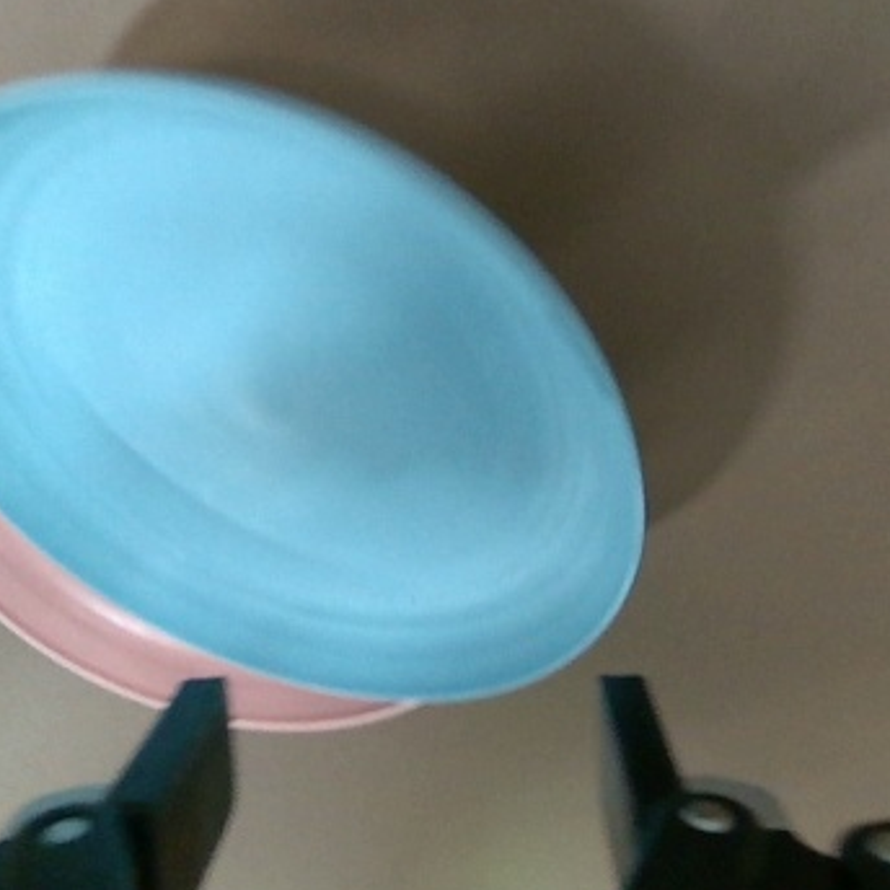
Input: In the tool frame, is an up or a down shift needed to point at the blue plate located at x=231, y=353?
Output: The gripper should go up.
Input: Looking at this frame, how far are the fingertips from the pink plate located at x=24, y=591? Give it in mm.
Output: It measures 228 mm.
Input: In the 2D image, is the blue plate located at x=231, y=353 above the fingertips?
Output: Yes.
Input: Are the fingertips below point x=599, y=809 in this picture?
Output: No.
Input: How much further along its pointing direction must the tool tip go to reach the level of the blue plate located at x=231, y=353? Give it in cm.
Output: 11.3 cm or so.
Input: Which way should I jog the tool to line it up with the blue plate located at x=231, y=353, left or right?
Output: I'm going with left.
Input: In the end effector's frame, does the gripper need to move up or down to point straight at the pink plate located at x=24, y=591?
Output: It's down.
